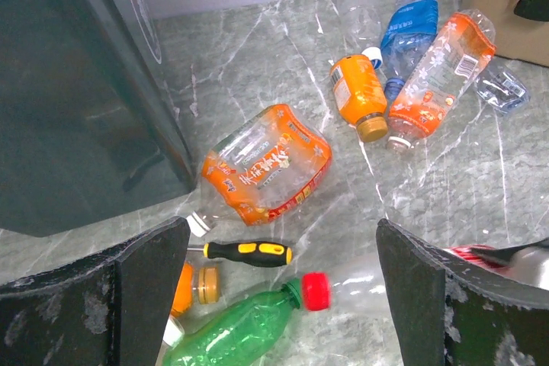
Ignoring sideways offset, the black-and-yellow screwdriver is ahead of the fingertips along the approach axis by 0.094 m.
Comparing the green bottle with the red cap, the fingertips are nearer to the red cap.
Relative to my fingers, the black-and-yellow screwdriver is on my left.
